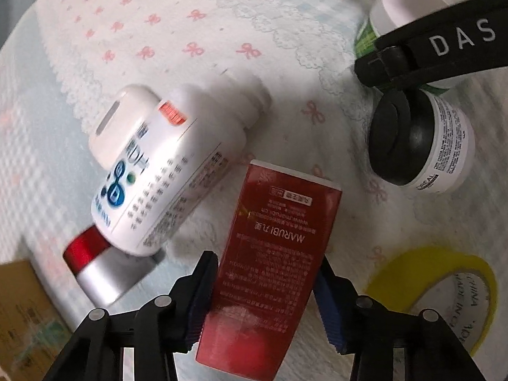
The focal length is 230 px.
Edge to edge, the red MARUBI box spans 0.040 m.
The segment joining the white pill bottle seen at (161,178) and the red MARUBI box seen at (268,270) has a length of 0.059 m.
